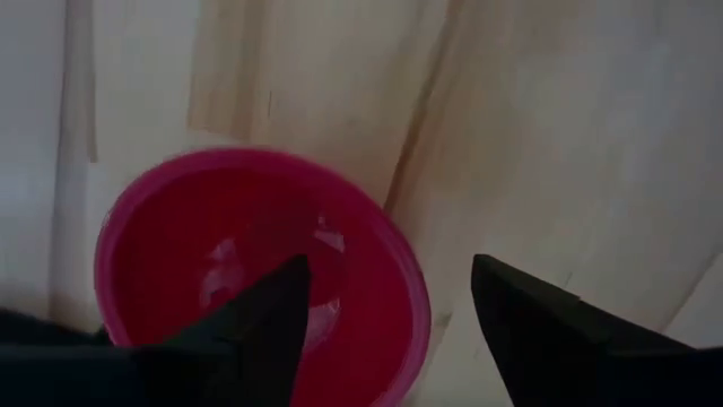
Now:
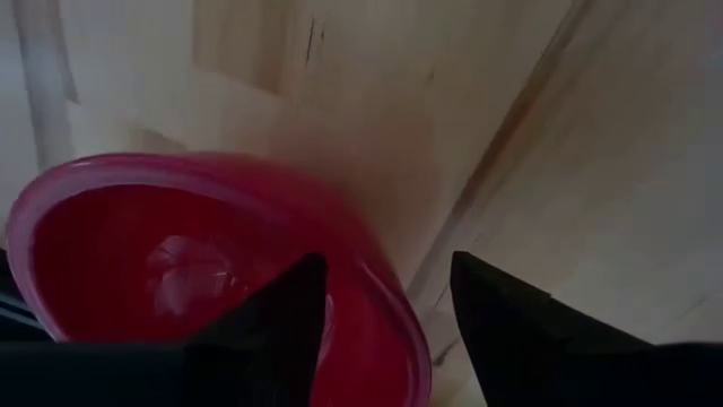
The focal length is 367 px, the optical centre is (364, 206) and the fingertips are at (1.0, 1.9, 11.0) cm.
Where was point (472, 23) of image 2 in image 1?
[369, 88]
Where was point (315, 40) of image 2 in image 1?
[273, 105]
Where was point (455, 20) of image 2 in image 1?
[358, 87]
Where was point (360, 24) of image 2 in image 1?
[301, 92]
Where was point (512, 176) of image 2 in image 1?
[415, 191]
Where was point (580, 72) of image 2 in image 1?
[441, 116]
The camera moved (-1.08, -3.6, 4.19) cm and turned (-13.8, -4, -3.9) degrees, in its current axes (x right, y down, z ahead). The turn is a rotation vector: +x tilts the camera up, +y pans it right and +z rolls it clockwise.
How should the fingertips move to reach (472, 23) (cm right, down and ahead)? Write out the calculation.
Match in image 1: (369, 88)
Lens distortion: small
Without the rotation = (369, 88) rotated by (13.8, 4, 3.9) degrees = (409, -19)
Disparity in x = 409 - 472 = -63 px
Pixels from centre = 409 - 364 = 45 px
Depth = (focal length * move right - pixels from centre * move ahead) / disparity = (367 * (-1.08) - 45 * 4.19) / (-63) = (-396.36 - 188.55) / (-63) = -584.91 / (-63) = 9.3 cm
Right of the camera = (x - centre x) * depth / focal length = (472 - 364) * 9.3 / 367 = 2.7 cm
Down from the camera = (y - centre y) * depth / focal length = (23 - 206) * 9.3 / 367 = -4.6 cm
Offset = (right, down, depth) - fingertips = (2.7, -4.6, 9.3) - (1.0, 1.9, 11.0) = (1.7, -6.5, -1.7) cm
If I closed now, would that point be between the fingertips? no
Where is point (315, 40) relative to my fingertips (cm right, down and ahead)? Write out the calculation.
Match in image 1: (273, 105)
Lens distortion: small
Without the rotation = (273, 105) rotated by (13.8, 4, 3.9) degrees = (303, -2)
Disparity in y = -2 - 40 = -42 px
Pixels from centre = -2 - 206 = -208 px
Depth = (focal length * move down - pixels from centre * move ahead) / disparity = (367 * (-3.6) - (-208) * 4.19) / (-42) = (-1321.2 - (-871.52)) / (-42) = -449.68 / (-42) = 10.7 cm
Right of the camera = (x - centre x) * depth / focal length = (315 - 364) * 10.7 / 367 = -1.4 cm
Down from the camera = (y - centre y) * depth / focal length = (40 - 206) * 10.7 / 367 = -4.8 cm
Offset = (right, down, depth) - fingertips = (-1.4, -4.8, 10.7) - (1.0, 1.9, 11.0) = (-2.4, -6.7, -0.3) cm
If I closed now, would that point be between the fingertips? no
